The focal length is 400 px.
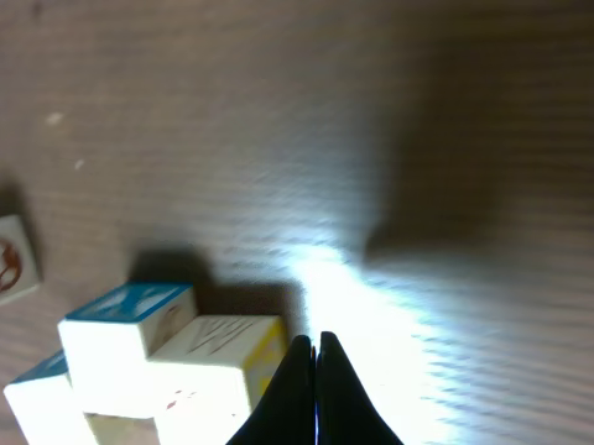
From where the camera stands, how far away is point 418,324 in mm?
118

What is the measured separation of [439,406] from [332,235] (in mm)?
62

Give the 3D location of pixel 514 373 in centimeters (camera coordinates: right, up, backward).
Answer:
(6.2, -4.3, -11.2)

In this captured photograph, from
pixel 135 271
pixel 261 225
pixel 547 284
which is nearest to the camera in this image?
pixel 547 284

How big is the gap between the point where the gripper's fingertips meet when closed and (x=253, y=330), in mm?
34

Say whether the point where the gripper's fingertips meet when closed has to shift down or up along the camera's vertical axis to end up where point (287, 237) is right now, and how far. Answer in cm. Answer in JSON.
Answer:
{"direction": "up", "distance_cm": 3.0}

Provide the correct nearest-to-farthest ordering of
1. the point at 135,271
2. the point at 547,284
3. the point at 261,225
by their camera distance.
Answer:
the point at 547,284
the point at 261,225
the point at 135,271

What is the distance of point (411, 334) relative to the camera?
11.9 cm

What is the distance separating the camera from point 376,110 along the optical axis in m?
0.107

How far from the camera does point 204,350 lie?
11.6 centimetres

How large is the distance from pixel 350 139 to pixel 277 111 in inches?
0.90

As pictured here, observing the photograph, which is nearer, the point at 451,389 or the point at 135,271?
the point at 451,389

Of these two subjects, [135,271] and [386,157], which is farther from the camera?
[135,271]

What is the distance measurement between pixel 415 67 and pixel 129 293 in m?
0.113

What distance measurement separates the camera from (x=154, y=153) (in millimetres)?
132

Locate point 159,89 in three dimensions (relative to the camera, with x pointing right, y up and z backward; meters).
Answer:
(-0.043, 0.042, -0.126)

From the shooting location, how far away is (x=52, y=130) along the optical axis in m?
0.143

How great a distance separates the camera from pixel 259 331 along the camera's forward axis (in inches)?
4.85

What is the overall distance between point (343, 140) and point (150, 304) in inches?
3.07

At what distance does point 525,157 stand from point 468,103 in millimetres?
20

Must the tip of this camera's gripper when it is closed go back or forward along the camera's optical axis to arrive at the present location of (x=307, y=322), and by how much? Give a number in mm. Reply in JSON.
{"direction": "forward", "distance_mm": 34}

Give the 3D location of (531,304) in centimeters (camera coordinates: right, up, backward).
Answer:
(6.3, -2.2, -10.6)

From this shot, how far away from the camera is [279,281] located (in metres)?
0.129

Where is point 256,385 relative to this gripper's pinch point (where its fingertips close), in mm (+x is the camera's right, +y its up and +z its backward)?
(-14, -11, -18)

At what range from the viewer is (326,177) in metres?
0.116

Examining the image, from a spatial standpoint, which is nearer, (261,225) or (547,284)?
(547,284)

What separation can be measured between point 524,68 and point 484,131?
1.7 cm
